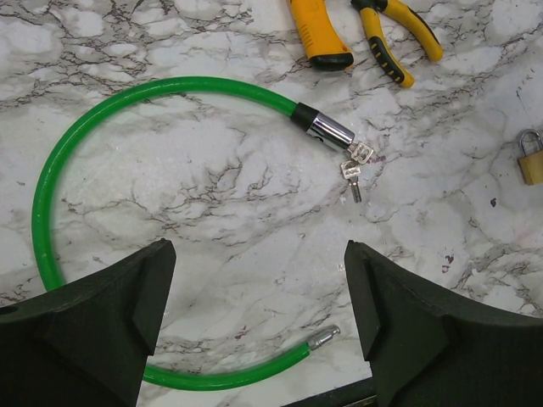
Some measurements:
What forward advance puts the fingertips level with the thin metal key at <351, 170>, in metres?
The thin metal key at <351, 170> is 0.146 metres ahead.
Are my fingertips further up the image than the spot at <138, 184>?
No.
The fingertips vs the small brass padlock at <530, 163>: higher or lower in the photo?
The fingertips are lower in the photo.
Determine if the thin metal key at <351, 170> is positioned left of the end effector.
No.
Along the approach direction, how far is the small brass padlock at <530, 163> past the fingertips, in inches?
7.0 inches in the pointing direction.
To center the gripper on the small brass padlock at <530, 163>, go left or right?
Right.
